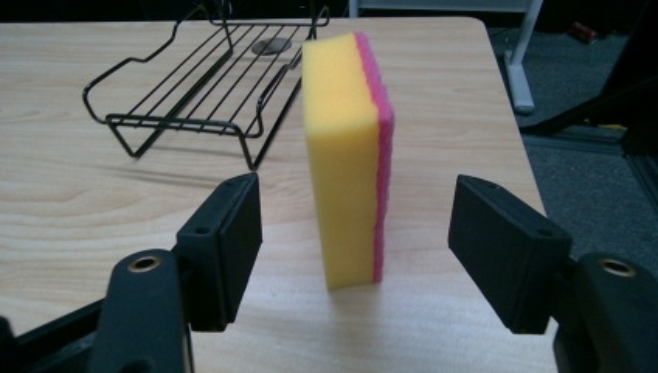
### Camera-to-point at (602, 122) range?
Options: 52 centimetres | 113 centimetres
113 centimetres

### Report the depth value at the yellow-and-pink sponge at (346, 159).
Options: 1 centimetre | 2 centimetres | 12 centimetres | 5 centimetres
12 centimetres

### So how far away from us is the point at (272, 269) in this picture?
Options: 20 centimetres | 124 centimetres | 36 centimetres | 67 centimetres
20 centimetres

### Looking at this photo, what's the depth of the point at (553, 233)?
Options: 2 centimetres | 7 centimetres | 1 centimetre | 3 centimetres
7 centimetres

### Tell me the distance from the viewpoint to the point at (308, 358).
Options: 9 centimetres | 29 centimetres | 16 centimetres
16 centimetres

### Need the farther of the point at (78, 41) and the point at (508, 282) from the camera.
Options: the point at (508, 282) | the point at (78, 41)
the point at (78, 41)

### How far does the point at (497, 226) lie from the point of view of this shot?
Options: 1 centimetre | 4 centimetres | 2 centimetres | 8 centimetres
8 centimetres

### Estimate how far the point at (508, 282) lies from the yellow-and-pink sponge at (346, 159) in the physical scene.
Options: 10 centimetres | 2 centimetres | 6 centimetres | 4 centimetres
6 centimetres

